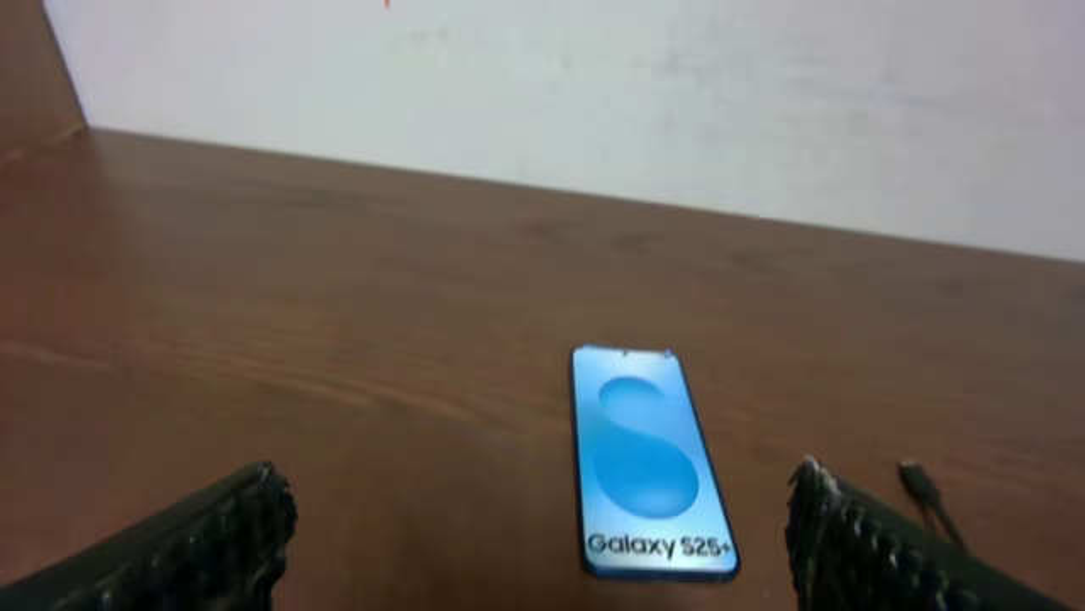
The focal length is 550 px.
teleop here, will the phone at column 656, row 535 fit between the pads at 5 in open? Yes
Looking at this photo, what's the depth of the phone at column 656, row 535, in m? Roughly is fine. 0.26 m
